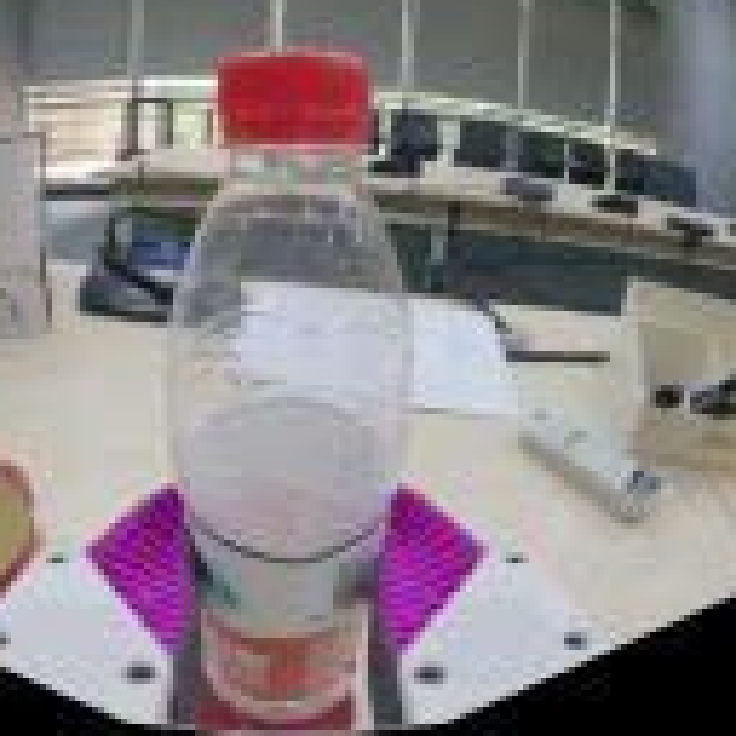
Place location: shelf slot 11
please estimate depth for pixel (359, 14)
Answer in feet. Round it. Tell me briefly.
13 ft from the camera.
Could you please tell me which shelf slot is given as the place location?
Slot 11
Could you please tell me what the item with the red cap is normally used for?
Holding drinks
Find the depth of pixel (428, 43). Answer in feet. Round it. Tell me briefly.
Depth: 14 ft.
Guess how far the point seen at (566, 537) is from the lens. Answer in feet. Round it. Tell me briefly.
Somewhere near 1 ft.
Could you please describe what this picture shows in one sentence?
A gripper with purple ribbed fingers is around a clear plastic bottle with a red cap, above a light-coloured table in what looks like a meeting room with dark chairs in the background.
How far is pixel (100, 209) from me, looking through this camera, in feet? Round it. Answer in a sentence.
The depth is 13 ft.
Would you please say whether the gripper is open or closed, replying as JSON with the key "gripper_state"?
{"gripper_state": "closed around an object"}
